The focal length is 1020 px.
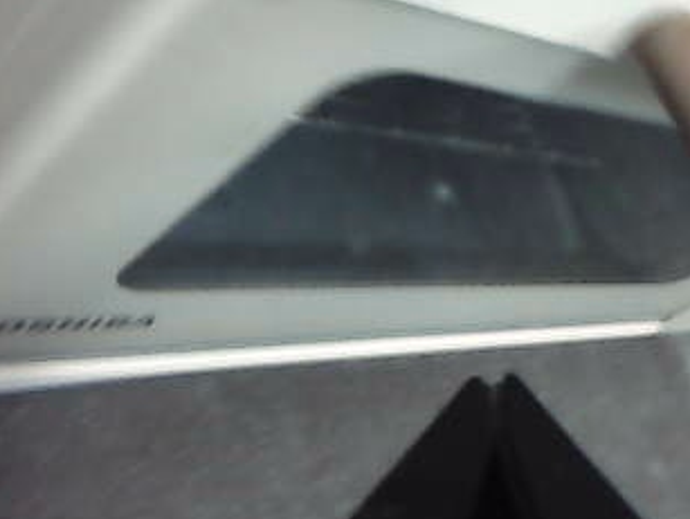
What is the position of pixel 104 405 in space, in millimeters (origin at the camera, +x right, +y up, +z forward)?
(-64, -39, 295)

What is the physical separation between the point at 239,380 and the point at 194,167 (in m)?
0.155

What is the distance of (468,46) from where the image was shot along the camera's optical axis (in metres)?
0.161

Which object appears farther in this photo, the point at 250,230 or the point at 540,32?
the point at 250,230

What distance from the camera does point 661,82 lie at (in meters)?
0.165

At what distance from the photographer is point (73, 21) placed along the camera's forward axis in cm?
13.8

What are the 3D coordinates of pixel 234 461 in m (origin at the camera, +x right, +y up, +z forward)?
(-0.031, -0.058, 0.310)

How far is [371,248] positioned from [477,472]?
14.3cm

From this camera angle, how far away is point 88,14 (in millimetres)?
135

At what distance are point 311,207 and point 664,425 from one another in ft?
0.955

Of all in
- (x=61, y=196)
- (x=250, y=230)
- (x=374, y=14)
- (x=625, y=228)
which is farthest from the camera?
(x=625, y=228)

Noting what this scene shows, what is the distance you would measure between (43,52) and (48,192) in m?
0.033

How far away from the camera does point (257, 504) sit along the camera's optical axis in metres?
0.308

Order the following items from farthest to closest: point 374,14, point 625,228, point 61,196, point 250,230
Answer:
point 625,228 → point 250,230 → point 61,196 → point 374,14

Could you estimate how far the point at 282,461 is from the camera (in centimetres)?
32.0

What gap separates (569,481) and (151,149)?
0.099 meters

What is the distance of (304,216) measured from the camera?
0.698 feet

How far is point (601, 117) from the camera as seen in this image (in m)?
0.204

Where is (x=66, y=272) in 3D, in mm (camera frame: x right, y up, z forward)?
(-52, -2, 206)

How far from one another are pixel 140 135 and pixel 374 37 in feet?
0.129

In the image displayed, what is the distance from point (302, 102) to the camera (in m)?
0.166

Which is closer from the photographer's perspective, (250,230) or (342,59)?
(342,59)
